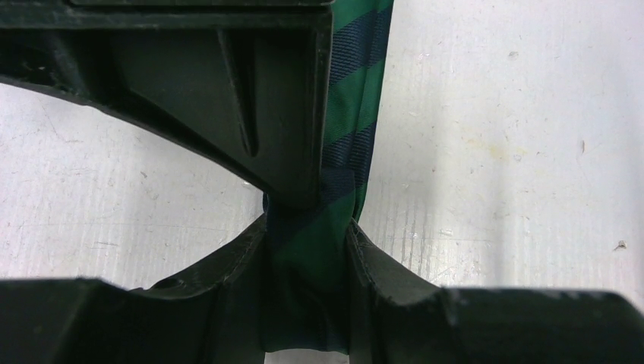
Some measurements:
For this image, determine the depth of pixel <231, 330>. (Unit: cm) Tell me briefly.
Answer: The z-distance from the camera to pixel <231, 330> is 7.8 cm.
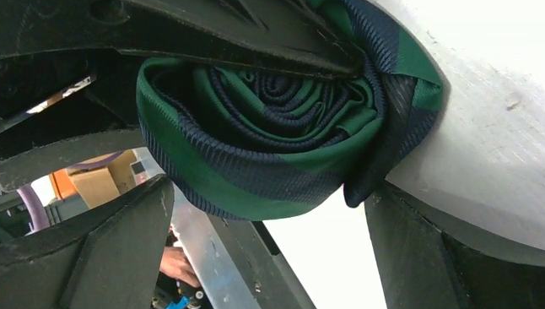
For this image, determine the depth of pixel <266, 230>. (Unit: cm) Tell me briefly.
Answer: The z-distance from the camera to pixel <266, 230> is 31.1 cm.
